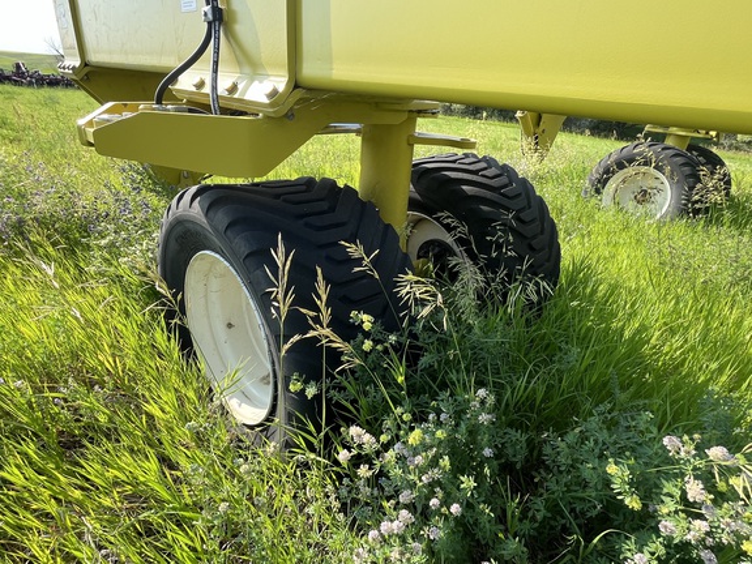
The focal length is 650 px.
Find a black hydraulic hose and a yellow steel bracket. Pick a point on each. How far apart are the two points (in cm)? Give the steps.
Black hydraulic hose: pixel (183, 67), depth ≈ 204.1 cm
Yellow steel bracket: pixel (270, 140), depth ≈ 198.6 cm
Gap across the image ≈ 37.3 cm
Depth gap = 204.1 - 198.6 = 5.5 cm
Straight-line distance = sqrt(gap across the image^2 + depth gap^2) = sqrt(37.3^2 + 5.5^2) = 37.7 cm
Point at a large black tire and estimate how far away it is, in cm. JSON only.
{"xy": [243, 285], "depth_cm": 205.7}
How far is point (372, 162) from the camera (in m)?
2.386
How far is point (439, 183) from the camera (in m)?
2.732
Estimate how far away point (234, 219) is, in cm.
200.0
